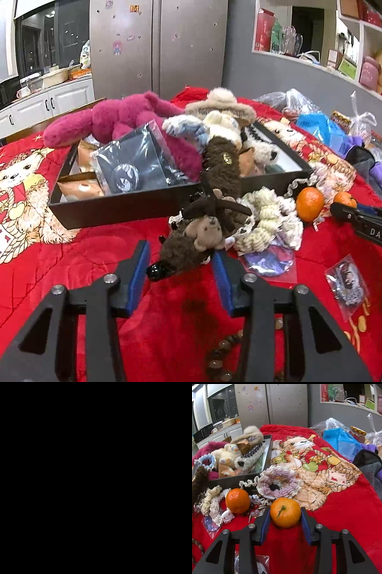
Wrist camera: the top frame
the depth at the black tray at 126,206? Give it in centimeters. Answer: Approximately 15.4 centimeters.
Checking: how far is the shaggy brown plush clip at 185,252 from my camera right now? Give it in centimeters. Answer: Approximately 10.1 centimeters.
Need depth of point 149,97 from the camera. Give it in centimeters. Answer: Approximately 21.2 centimeters.
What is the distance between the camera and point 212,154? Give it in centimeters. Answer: Approximately 14.4 centimeters.
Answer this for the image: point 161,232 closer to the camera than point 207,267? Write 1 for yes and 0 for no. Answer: 0
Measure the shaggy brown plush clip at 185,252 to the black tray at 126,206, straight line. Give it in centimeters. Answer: Approximately 7.9 centimeters.
